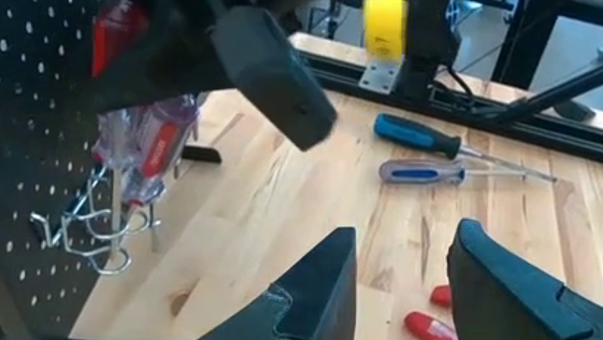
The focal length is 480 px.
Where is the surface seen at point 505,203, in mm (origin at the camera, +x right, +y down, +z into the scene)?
(256, 43, 574)

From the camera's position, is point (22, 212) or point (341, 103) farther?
point (341, 103)

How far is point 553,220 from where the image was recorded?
1.831 feet

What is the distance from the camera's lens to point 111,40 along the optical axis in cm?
23.8

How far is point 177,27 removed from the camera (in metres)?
0.201

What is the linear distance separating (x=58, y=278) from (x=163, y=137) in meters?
0.143

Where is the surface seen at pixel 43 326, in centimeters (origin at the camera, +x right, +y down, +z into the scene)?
(-17.2, 10.5, 34.1)

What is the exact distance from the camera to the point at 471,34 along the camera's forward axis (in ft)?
9.913

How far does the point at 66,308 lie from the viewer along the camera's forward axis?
1.216 ft

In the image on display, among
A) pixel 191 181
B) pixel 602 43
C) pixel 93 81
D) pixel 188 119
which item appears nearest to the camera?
pixel 93 81

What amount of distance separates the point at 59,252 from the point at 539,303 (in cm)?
35.0

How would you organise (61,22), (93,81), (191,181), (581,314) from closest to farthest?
(581,314) < (93,81) < (61,22) < (191,181)

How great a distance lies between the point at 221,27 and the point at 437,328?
13.40 inches

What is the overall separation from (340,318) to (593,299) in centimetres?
49.8

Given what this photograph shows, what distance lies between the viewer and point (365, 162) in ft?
2.024

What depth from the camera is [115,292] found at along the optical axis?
43.6 cm

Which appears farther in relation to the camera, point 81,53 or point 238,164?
point 238,164

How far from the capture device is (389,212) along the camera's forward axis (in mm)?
545

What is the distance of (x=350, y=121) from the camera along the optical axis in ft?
2.264

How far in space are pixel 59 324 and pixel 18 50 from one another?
0.194 metres

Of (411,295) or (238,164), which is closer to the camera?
(411,295)

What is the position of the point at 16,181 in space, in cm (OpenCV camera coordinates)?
(-16.4, 0.7, 29.6)

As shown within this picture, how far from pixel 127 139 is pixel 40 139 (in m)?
0.072
